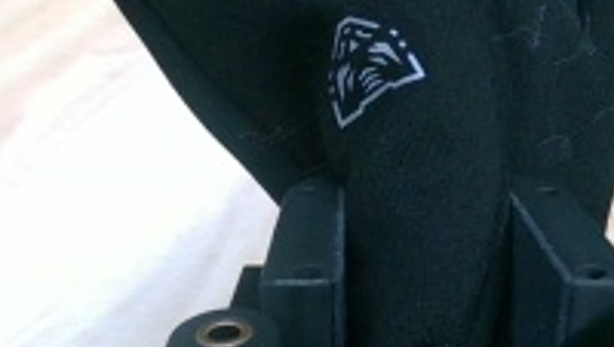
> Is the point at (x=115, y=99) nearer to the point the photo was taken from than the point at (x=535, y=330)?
no
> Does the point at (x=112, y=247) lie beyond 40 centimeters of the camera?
no
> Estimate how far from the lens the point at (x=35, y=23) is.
32.1 centimeters
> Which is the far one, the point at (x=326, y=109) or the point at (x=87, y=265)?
the point at (x=87, y=265)
